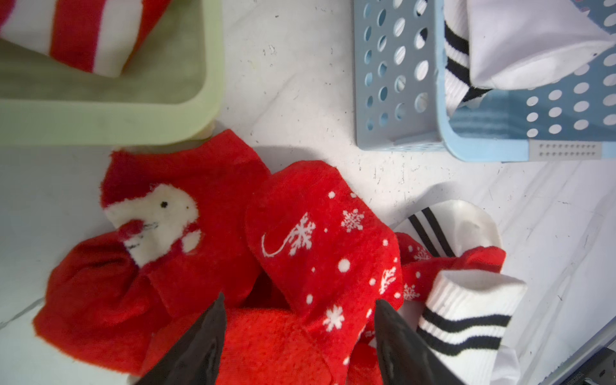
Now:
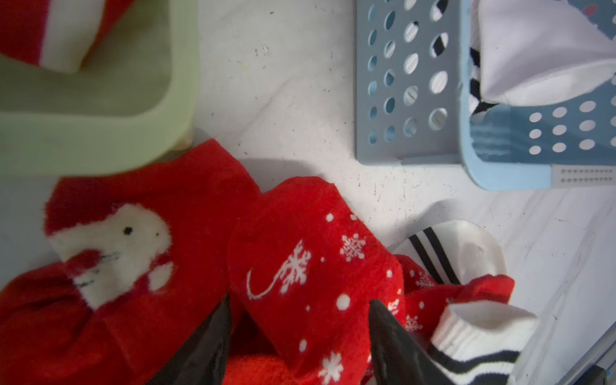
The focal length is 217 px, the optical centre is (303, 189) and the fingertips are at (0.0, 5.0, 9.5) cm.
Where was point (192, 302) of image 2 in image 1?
[217, 263]
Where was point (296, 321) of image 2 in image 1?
[303, 278]
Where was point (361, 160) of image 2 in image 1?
[361, 146]
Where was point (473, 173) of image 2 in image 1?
[451, 147]
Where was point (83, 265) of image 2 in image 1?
[131, 231]
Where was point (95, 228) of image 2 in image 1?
[139, 202]
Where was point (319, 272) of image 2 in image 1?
[322, 240]
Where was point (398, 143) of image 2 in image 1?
[390, 127]
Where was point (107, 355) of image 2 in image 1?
[149, 307]
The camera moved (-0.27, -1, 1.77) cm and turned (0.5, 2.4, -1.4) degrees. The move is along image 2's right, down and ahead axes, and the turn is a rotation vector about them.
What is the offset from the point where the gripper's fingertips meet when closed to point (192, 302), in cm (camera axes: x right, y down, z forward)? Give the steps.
Same point in image 1: (217, 263)
Lens distortion: small
Corrected for the turn = (217, 263) rotated by (-0.5, -2.4, 1.4) degrees = (204, 264)
Disparity in y = 264 - 302 = -38 px
Pixels from centre = 264 - 189 = 75 px
Depth = (focal length * move down - pixels from centre * move ahead) / disparity = (217 * (-1) - 75 * 1.77) / (-38) = (-217 - 132.75) / (-38) = -349.75 / (-38) = 9.2 cm
Right of the camera: about -4.7 cm
Down from the camera: about 4.5 cm
Offset = (right, down, depth) - fingertips = (-4.7, 4.5, 9.2) - (0.0, 5.0, 9.5) = (-4.7, -0.5, -0.3) cm
Between the fingers? maybe
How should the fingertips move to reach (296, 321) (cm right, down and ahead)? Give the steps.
Same point in image 1: (303, 278)
Lens distortion: small
Corrected for the turn = (303, 278) rotated by (-0.5, -2.4, 1.4) degrees = (292, 280)
Disparity in y = 280 - 321 = -41 px
Pixels from centre = 280 - 189 = 91 px
Depth = (focal length * move down - pixels from centre * move ahead) / disparity = (217 * (-1) - 91 * 1.77) / (-41) = (-217 - 161.07) / (-41) = -378.07 / (-41) = 9.2 cm
Right of the camera: about -0.3 cm
Down from the camera: about 5.3 cm
Offset = (right, down, depth) - fingertips = (-0.3, 5.3, 9.2) - (0.0, 5.0, 9.5) = (-0.3, 0.3, -0.3) cm
Between the fingers? yes
